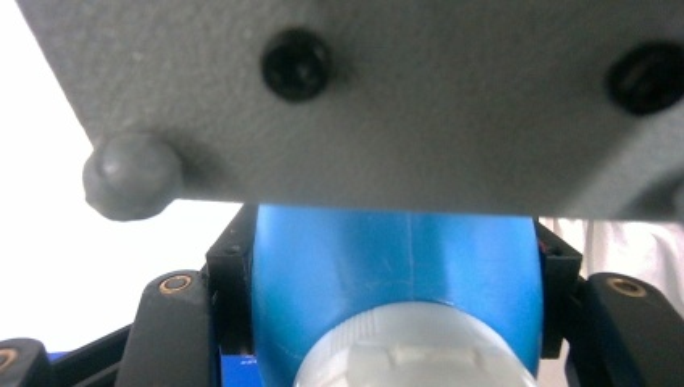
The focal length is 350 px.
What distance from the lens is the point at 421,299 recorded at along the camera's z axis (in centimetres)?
6.2

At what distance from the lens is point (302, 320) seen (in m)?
0.065

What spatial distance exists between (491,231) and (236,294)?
0.054m

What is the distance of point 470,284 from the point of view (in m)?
0.063

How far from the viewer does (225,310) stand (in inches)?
2.99

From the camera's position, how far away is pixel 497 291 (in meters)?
0.065

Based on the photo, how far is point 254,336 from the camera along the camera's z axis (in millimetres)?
75

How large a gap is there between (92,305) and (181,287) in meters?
0.296

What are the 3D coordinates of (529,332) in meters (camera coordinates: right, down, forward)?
(0.037, 0.027, 0.068)

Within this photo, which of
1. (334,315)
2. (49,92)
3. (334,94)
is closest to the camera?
(334,94)

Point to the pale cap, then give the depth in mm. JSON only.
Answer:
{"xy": [412, 355], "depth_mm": 51}

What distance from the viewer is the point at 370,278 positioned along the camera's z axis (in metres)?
0.063

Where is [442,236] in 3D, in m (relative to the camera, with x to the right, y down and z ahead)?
(0.018, 0.008, 0.064)

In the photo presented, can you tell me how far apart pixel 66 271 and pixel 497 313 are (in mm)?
344

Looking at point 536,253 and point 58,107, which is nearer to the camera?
point 536,253

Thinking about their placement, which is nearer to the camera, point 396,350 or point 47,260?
point 396,350

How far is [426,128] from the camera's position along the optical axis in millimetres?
42

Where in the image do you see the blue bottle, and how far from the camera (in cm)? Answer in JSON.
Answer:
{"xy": [396, 258], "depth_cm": 6.3}

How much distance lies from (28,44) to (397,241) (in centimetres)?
33.8
